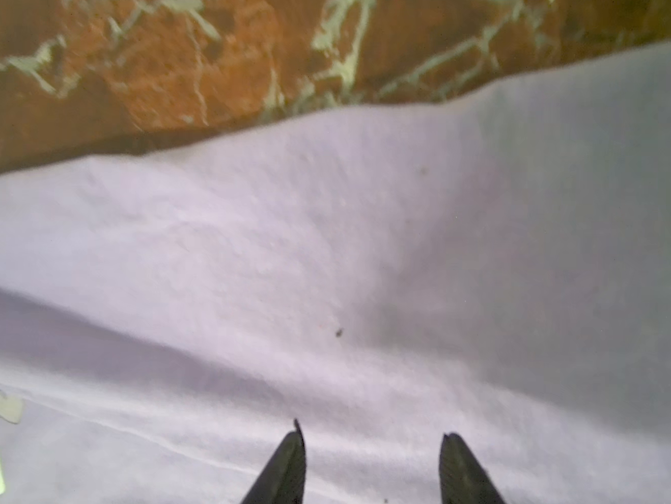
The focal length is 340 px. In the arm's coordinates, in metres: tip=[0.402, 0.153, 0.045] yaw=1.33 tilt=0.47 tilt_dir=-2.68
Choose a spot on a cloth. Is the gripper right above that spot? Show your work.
Cloth: at (545, 265)
Where the gripper would land: (392, 389)
Offset right in the picture: about 0.048 m
Offset up in the picture: about 0.045 m
Picture right, in the arm's axes = (cos(yaw), sin(yaw)) = (cos(1.33), sin(1.33)) = (0.238, 0.971)
Picture up, in the arm's axes = (-sin(yaw), cos(yaw)) = (-0.971, 0.238)
Move = offset right * picture right + offset up * picture up = 0.048 * (0.238, 0.971) + 0.045 * (-0.971, 0.238) = (-0.032, 0.057) m
Target = tip + move = (0.402, 0.153) + (-0.032, 0.057) = (0.370, 0.210) m
Distance to move = sqrt((-0.032)^2 + 0.057^2) = 0.065 m
Lined up (within 0.02 m)? 0.065 >= 0.02, so no
